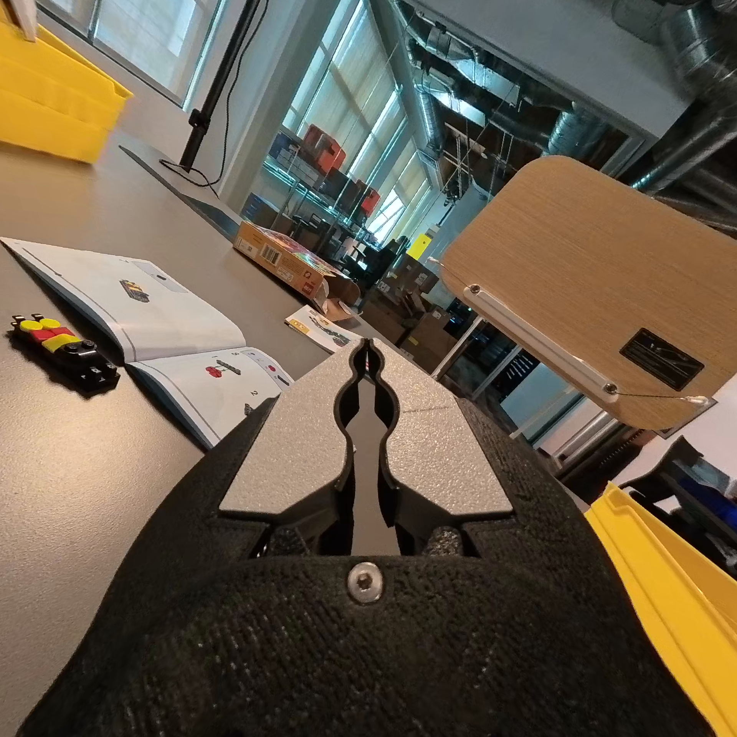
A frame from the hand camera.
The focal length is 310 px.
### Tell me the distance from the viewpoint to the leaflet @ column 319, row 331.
42.1 centimeters

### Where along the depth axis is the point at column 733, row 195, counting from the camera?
238.6 centimeters

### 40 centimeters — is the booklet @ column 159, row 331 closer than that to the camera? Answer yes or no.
Yes

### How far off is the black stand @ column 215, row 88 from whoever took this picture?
71.0 centimeters

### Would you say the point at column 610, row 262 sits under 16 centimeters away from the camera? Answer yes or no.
No

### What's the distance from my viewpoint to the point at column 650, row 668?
4.4 centimeters

